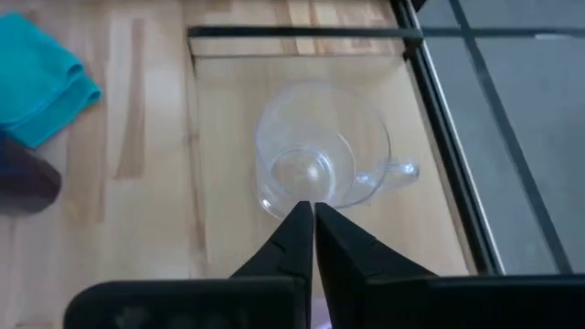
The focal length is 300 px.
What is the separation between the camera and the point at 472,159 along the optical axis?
148.1cm

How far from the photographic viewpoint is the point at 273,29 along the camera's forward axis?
234mm

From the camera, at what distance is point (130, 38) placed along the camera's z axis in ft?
1.36

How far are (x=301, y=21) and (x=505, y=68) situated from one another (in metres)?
1.79

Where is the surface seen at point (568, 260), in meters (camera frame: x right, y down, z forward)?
(1.289, 0.452, 1.378)

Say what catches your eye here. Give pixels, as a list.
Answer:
- glass [319, 156]

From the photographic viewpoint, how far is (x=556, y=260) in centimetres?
136.8

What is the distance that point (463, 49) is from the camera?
5.629 ft

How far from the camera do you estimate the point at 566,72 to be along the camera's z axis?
179.3 cm

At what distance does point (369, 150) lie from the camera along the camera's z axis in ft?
0.83

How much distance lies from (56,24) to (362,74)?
0.42 metres

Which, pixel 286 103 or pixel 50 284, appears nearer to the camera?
pixel 286 103

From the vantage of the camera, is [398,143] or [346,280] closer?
[346,280]

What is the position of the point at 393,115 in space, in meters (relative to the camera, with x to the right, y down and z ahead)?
(0.092, -0.044, 0.269)

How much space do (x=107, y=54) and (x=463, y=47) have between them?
1896mm

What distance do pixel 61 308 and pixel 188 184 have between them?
177 mm

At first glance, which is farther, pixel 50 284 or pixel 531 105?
pixel 531 105

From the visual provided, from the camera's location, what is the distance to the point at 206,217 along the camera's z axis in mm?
215
